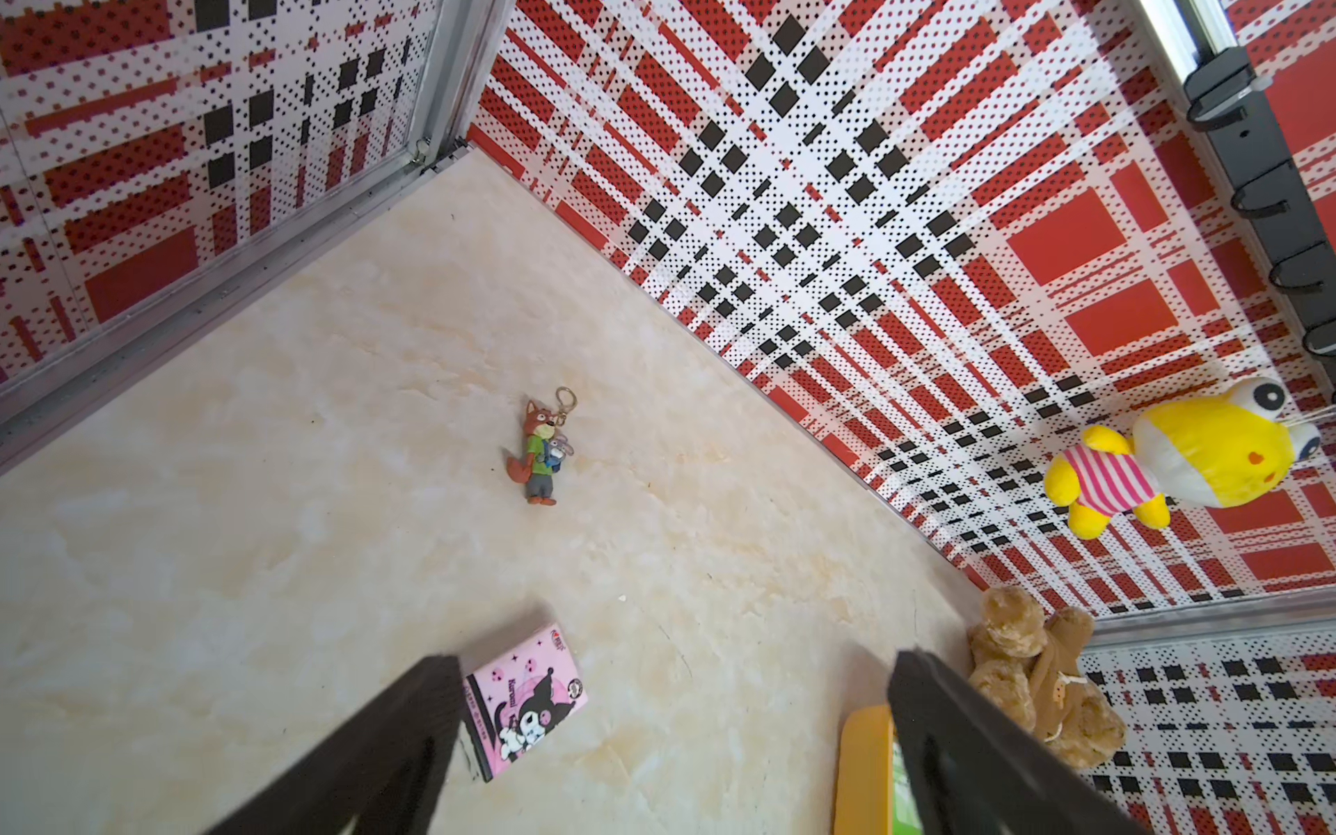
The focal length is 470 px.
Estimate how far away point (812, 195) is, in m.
0.482
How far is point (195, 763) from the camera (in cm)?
21.8
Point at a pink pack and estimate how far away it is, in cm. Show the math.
Position in the image: (526, 691)
Edge pixels: (494, 660), (543, 737)
Size in pixels = √((543 - 494)² + (737 - 660)²) = 91 px
True size ≈ 5.3 cm
Depth = focal length × true size / size in pixels = 470 × 5.3 / 91 = 27.4 cm
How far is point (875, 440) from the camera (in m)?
0.699
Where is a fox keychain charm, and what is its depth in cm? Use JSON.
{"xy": [531, 471], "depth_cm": 36.7}
